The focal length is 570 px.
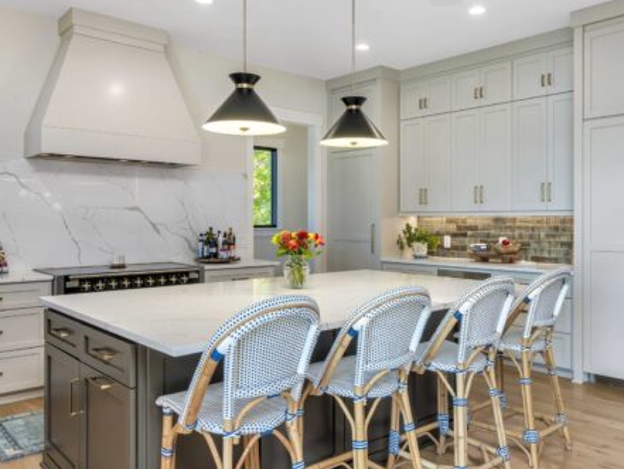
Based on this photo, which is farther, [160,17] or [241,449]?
[160,17]

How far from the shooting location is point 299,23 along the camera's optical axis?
179 inches

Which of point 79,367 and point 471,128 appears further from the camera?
point 471,128

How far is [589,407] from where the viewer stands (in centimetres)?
375

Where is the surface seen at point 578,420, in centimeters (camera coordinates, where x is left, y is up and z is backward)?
(-169, -117, -352)

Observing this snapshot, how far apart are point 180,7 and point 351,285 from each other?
2486mm

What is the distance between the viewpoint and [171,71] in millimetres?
4956

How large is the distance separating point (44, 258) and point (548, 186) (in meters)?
4.10

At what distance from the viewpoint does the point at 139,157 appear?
461 cm

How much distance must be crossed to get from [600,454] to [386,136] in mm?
3660

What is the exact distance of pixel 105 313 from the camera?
245 cm

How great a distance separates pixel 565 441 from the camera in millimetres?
3172

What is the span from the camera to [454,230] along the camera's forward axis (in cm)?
587

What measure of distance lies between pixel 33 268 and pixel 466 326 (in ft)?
11.4

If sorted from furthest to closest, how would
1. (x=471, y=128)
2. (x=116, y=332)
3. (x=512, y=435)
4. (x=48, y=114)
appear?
(x=471, y=128) > (x=48, y=114) > (x=512, y=435) > (x=116, y=332)

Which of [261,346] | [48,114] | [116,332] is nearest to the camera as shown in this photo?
[261,346]

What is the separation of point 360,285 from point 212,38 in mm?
2805

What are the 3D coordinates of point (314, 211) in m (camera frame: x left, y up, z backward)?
(-0.04, 0.26, -6.34)

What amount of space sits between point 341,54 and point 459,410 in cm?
385

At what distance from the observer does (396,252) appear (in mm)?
6008

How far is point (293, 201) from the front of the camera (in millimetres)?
8093

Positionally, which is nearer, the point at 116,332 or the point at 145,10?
the point at 116,332

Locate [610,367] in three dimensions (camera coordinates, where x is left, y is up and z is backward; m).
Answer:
(-2.22, -0.99, -4.11)
